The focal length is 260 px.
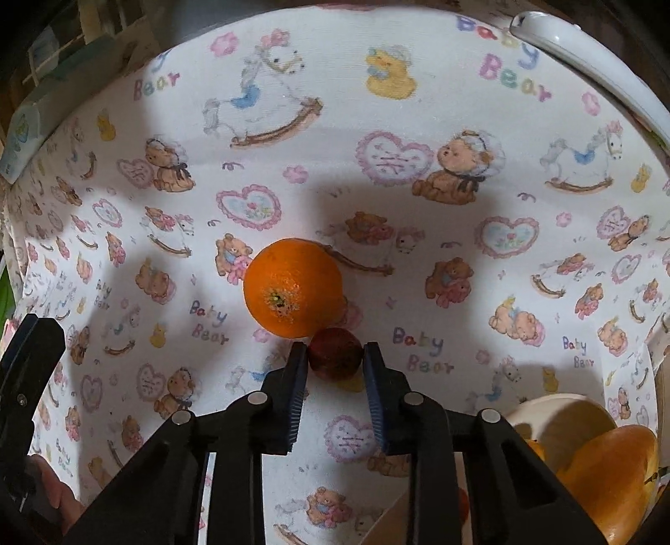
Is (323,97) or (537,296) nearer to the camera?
(323,97)

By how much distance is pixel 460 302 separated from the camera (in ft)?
0.471

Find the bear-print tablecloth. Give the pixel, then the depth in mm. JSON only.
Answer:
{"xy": [419, 268], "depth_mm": 139}

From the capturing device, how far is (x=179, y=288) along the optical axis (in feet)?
0.527

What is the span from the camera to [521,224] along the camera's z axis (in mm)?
98

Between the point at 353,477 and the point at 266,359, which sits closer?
the point at 353,477

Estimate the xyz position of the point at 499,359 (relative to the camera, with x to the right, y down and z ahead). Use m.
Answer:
(0.100, 0.046, 0.129)

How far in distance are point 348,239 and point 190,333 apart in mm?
116

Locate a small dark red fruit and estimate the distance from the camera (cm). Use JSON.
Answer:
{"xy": [335, 362], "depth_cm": 11.3}

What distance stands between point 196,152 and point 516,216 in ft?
0.486

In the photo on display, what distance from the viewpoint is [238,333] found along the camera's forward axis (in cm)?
14.6

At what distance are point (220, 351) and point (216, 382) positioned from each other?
0.063ft

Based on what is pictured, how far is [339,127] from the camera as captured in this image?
7.9 centimetres

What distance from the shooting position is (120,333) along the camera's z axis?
0.477 ft

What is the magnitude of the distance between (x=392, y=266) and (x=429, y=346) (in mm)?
51

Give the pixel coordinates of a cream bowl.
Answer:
(561,413)

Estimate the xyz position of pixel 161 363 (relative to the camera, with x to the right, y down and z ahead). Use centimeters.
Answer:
(-11.5, 5.3, 13.5)

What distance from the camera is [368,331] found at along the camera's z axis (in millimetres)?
144

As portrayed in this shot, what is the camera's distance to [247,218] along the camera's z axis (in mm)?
129

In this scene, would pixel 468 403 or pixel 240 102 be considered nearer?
pixel 240 102
